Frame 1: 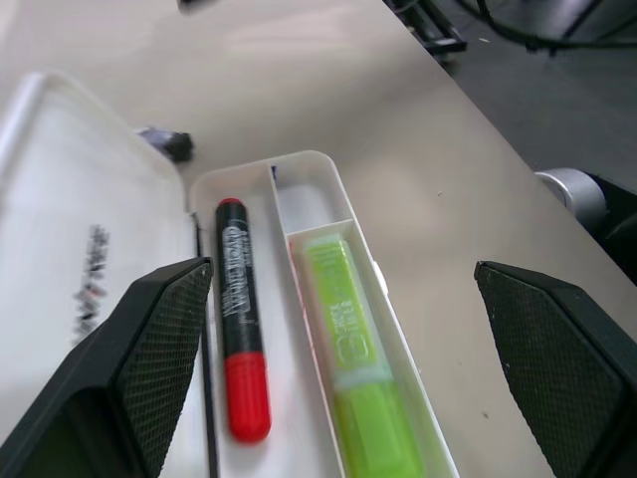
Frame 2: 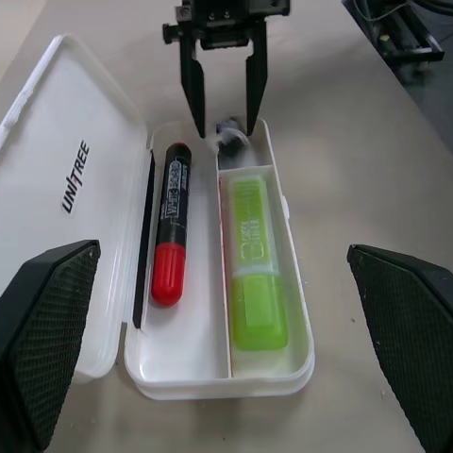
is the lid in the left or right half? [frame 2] left
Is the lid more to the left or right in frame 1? left
